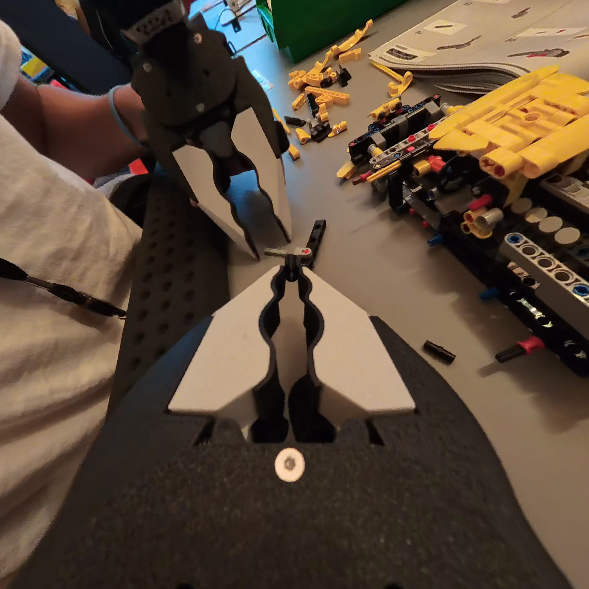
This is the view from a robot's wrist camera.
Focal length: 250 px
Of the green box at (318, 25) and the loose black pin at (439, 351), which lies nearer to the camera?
The loose black pin
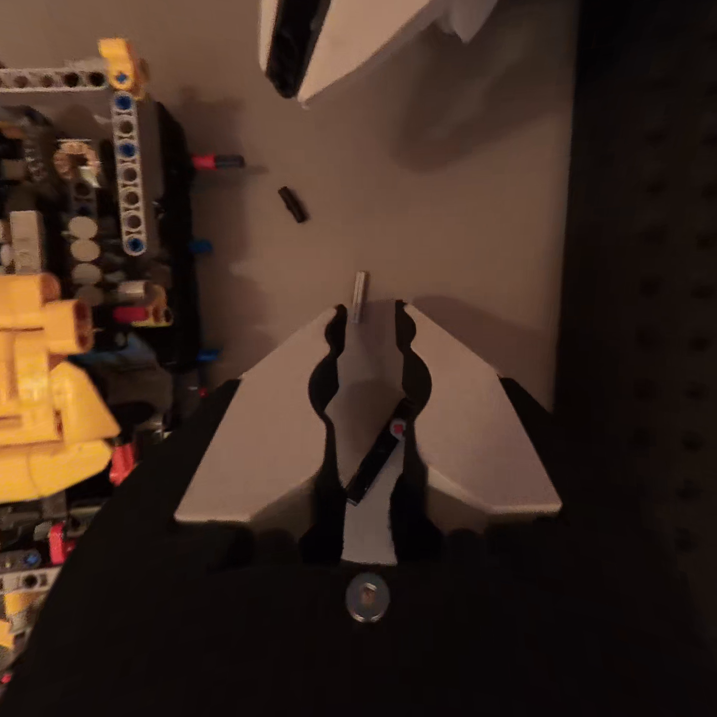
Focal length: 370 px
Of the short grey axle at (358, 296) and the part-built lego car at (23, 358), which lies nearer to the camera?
The part-built lego car
